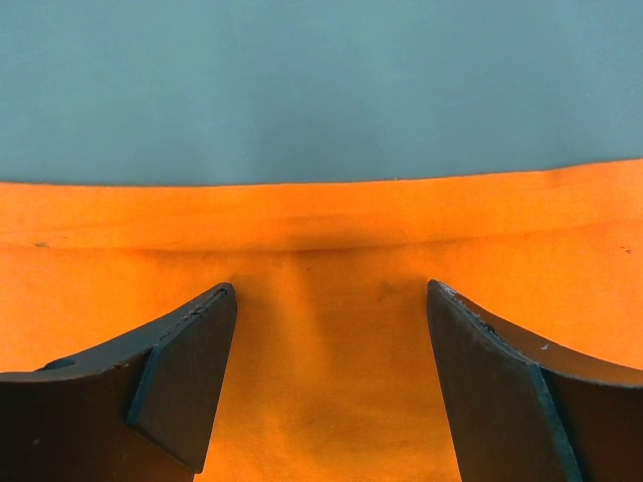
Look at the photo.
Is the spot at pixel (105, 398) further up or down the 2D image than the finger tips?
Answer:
Down.
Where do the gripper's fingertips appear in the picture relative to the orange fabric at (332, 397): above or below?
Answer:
Above.
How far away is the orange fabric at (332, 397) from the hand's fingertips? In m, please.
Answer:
About 0.040 m.
